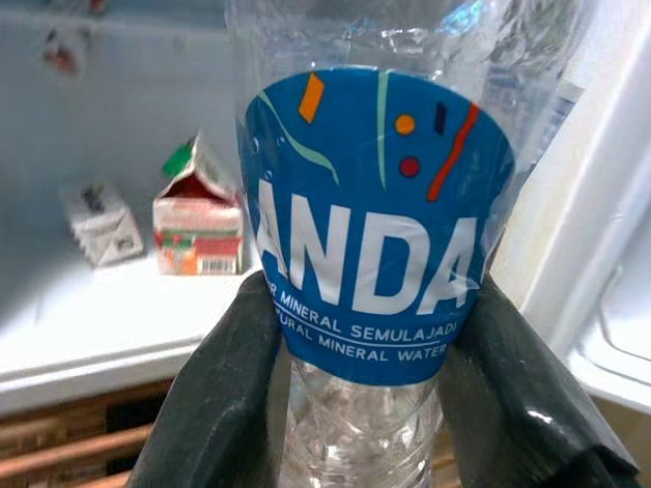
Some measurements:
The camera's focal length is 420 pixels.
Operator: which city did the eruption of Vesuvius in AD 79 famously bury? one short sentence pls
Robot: The eruption famously buried the Roman city of Pompeii.
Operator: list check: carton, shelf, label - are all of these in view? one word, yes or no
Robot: Yes
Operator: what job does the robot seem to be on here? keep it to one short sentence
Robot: It seems to be putting a water bottle into an open fridge or taking it out.
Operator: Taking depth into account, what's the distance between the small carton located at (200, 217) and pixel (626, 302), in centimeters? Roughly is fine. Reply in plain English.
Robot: The vector from the small carton located at (200, 217) to pixel (626, 302) has a length of 31 cm.
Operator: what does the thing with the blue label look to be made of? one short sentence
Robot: It looks to be made of clear plastic.
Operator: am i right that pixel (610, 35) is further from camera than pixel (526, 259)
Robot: no
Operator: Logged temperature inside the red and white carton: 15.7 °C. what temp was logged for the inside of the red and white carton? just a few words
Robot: 15.7 °C
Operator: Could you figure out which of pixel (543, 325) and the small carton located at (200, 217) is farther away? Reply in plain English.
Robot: Of the pair pixel (543, 325) and the small carton located at (200, 217), the one farther out is the small carton located at (200, 217).
